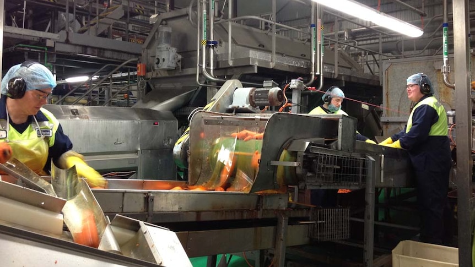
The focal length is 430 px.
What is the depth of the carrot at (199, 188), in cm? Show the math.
Opposite edges: (191, 189), (206, 189)
True span ≈ 10.7 cm
Span in the image = 206 − 191 = 15 px
Depth = focal length × true span ÷ span in the image = 430 × 10.7 ÷ 15 = 306.7 cm
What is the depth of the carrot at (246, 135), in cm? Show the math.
Opposite edges: (230, 136), (258, 133)
True span ≈ 19.4 cm
Span in the image = √((258 − 230)² + (136 − 133)²) = 28 px
Depth = focal length × true span ÷ span in the image = 430 × 19.4 ÷ 28 = 297.9 cm
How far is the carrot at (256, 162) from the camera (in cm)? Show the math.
Opposite edges: (257, 150), (254, 169)
True span ≈ 12.6 cm
Span in the image = √((257 − 254)² + (169 − 150)²) = 19 px
Depth = focal length × true span ÷ span in the image = 430 × 12.6 ÷ 19 = 285.2 cm
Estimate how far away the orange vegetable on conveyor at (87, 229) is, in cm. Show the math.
Opposite edges: (86, 210), (86, 245)
True span ≈ 11.7 cm
Span in the image = 245 − 210 = 35 px
Depth = focal length × true span ÷ span in the image = 430 × 11.7 ÷ 35 = 143.7 cm
